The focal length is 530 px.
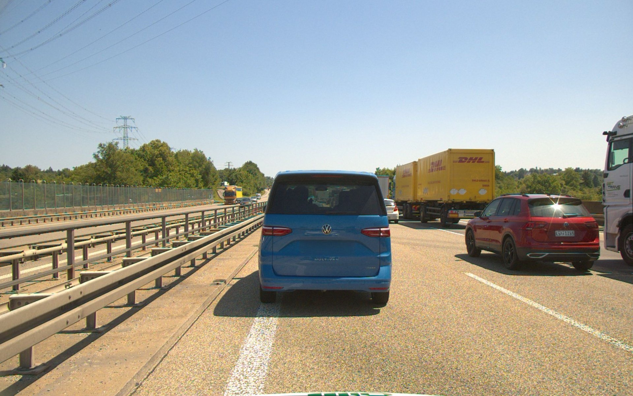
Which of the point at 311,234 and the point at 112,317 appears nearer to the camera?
the point at 112,317

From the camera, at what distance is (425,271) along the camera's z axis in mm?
11320

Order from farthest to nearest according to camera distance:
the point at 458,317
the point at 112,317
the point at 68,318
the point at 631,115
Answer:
1. the point at 631,115
2. the point at 458,317
3. the point at 112,317
4. the point at 68,318

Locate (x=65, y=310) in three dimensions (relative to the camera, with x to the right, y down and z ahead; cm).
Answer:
(-209, 89, 433)

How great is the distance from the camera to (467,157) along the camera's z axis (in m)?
28.5

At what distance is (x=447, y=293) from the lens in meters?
8.72

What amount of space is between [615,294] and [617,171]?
574cm

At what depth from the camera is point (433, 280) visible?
33.1 ft

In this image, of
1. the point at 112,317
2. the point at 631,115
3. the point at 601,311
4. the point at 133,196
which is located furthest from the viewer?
the point at 133,196

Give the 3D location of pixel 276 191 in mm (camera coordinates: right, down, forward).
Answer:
(-618, -40, 7254)

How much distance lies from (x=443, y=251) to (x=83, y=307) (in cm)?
1261

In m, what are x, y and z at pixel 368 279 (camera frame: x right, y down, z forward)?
(0.62, 1.06, 7.00)

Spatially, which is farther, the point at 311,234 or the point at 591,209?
the point at 591,209

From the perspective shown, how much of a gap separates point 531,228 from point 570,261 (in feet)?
3.74

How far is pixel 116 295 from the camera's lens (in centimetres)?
530

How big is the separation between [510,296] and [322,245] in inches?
134

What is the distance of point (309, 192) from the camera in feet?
23.6

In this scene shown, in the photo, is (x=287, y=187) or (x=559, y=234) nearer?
(x=287, y=187)

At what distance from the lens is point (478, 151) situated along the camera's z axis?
28437 mm

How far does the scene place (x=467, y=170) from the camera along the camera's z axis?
28448 mm

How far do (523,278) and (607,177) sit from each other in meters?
5.26

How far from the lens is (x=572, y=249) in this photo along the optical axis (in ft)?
35.8

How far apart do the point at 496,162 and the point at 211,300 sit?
23.7m
